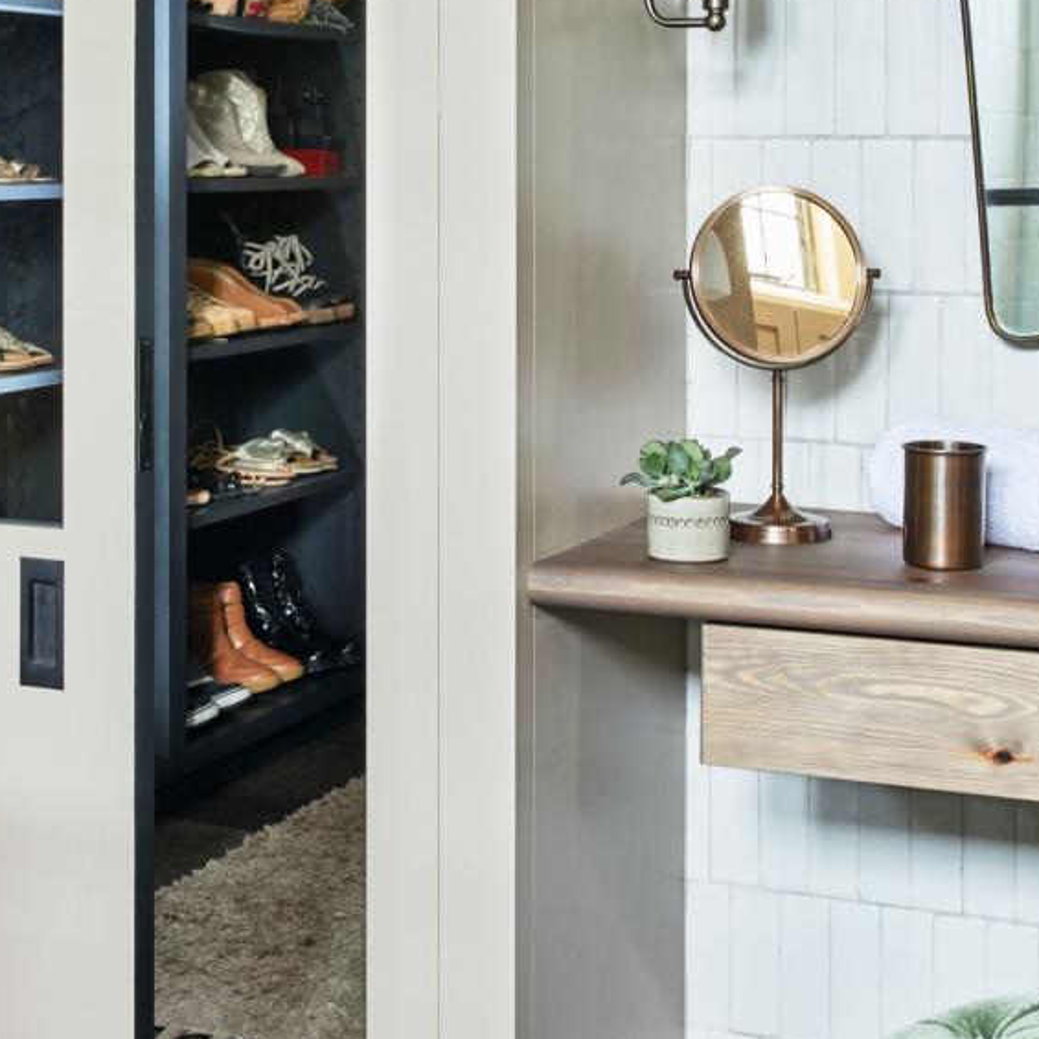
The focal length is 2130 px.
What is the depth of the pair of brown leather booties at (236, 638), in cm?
472.7
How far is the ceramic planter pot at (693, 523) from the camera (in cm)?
205.9
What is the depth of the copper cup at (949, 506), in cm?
199.0
